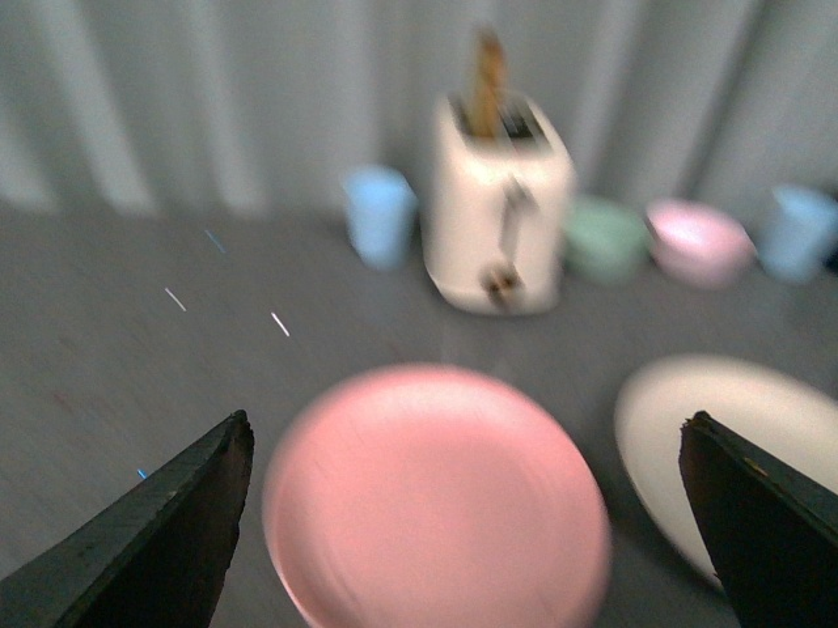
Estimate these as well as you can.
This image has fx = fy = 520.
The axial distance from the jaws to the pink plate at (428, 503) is 7.1 in.
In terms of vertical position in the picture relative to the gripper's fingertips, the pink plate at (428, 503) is further down.
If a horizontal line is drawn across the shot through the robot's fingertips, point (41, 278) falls above it.
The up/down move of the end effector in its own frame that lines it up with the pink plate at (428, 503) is 9.0 in down.
